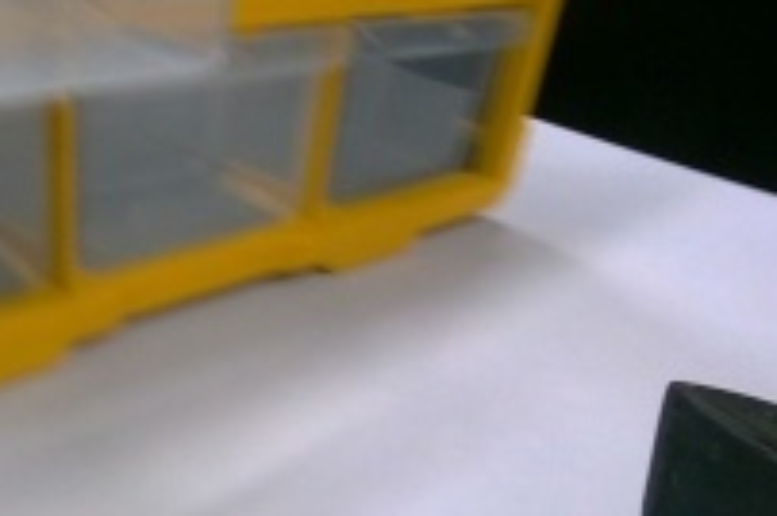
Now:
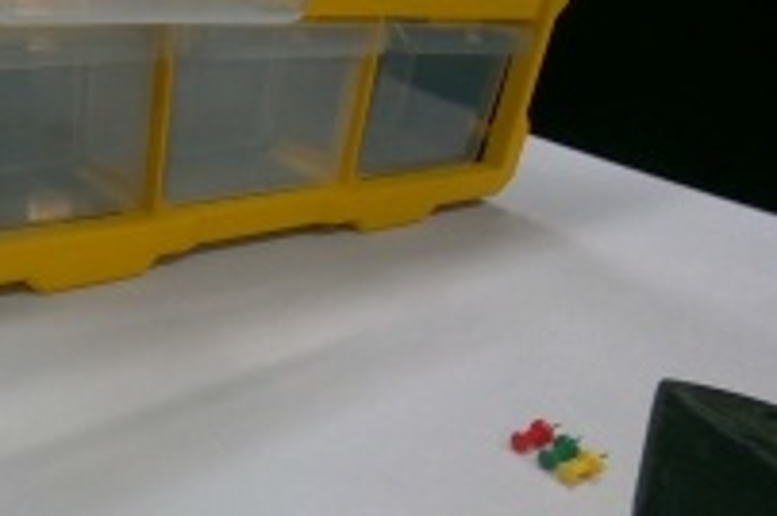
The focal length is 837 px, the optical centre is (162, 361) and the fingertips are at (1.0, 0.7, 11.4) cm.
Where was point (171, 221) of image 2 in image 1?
[87, 297]
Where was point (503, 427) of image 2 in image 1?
out of view
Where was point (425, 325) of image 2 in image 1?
[413, 419]
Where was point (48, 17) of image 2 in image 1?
out of view
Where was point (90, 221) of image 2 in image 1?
out of view
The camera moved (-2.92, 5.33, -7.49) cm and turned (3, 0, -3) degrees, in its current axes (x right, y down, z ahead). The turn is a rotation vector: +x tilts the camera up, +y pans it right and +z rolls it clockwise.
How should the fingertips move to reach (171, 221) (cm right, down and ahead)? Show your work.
In image 1: (87, 297)
Lens distortion: small
With the camera's turn undone = (87, 297) rotated by (-3, 0, 3) degrees = (90, 337)
Shift in y = 337 - 221 = 116 px
Pixels from centre = 337 - 361 = -24 px
Depth = (focal length × move down - pixels from centre × move ahead) / shift = (837 × 5.33 - (-24) × (-7.49)) / 116 = (4461.21 - 179.76) / 116 = 4281.45 / 116 = 36.9 cm
Right of the camera = (x - centre x) × depth / focal length = (171 - 162) × 36.9 / 837 = 0.4 cm
Down from the camera = (y - centre y) × depth / focal length = (221 - 361) × 36.9 / 837 = -6.2 cm
From the fingertips = (right, down, depth) - fingertips = (0.4, -6.2, 36.9) - (1.0, 0.7, 11.4) = (-0.6, -6.9, 25.5) cm
Between the fingers? no
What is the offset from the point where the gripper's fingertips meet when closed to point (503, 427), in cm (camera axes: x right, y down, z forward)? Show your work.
In image 1: out of view, so can't triangulate
Estimated depth ≈ 29.5 cm
Right of the camera = (x - centre x) × depth / focal length = (503 - 162) × 29.5 / 837 = 12.0 cm
Down from the camera = (y - centre y) × depth / focal length = (427 - 361) × 29.5 / 837 = 2.3 cm
From the fingertips = (right, down, depth) - fingertips = (12.0, 2.3, 29.5) - (1.0, 0.7, 11.4) = (11.0, 1.6, 18.1) cm
Between the fingers? no
